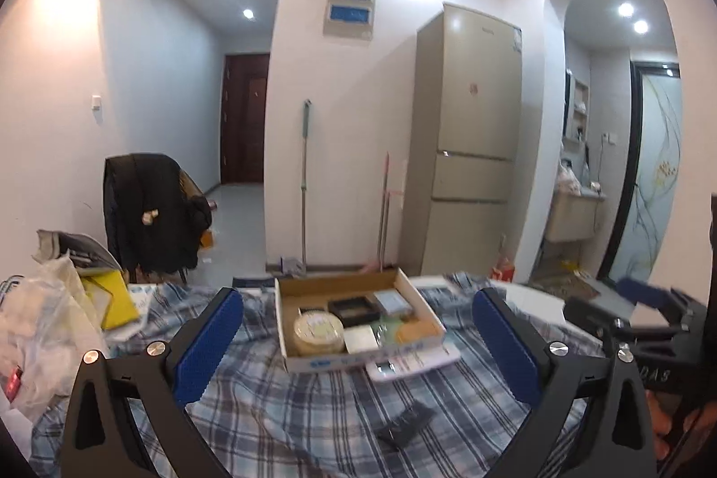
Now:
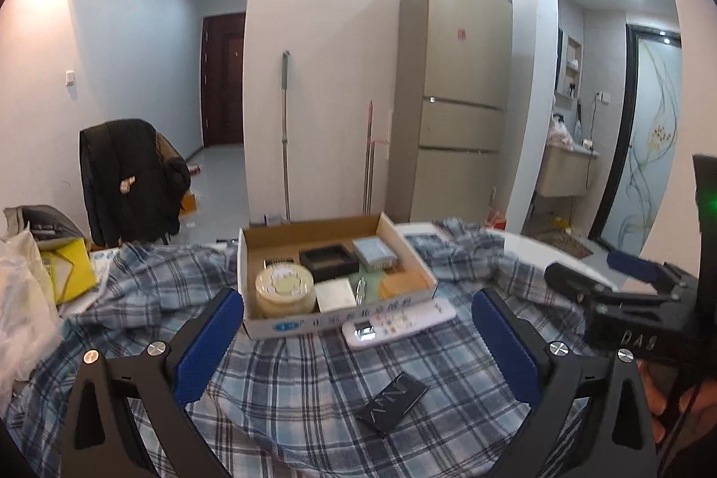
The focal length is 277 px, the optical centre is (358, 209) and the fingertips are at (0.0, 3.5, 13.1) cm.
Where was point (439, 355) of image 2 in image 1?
[445, 389]
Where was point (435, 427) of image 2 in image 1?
[440, 444]
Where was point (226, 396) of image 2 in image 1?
[269, 418]
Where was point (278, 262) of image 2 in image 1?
[311, 310]
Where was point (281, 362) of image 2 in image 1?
[314, 392]
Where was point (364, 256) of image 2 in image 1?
[384, 307]
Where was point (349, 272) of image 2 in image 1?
[371, 320]
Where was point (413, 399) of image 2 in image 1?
[423, 422]
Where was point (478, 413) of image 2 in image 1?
[476, 434]
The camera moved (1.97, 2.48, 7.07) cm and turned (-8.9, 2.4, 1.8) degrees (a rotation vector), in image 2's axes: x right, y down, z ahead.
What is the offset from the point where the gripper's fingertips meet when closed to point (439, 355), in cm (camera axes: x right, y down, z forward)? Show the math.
In image 1: (445, 389)
Lens distortion: too large to triangulate
Depth ≈ 27.3 cm
Right of the camera ≈ 9.2 cm
Down from the camera ≈ 16.7 cm
From the fingertips = (right, down, depth) - fingertips = (9.2, 16.7, 27.3) - (0.0, 3.5, 13.1) = (9.2, 13.2, 14.2) cm
Between the fingers? no
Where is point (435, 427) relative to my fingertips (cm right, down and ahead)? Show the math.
In image 1: (440, 444)
Lens distortion: too large to triangulate
Depth ≈ 19.0 cm
Right of the camera ≈ 7.2 cm
Down from the camera ≈ 20.4 cm
From the fingertips = (right, down, depth) - fingertips = (7.2, 20.4, 19.0) - (0.0, 3.5, 13.1) = (7.2, 16.9, 5.9) cm
Between the fingers? no
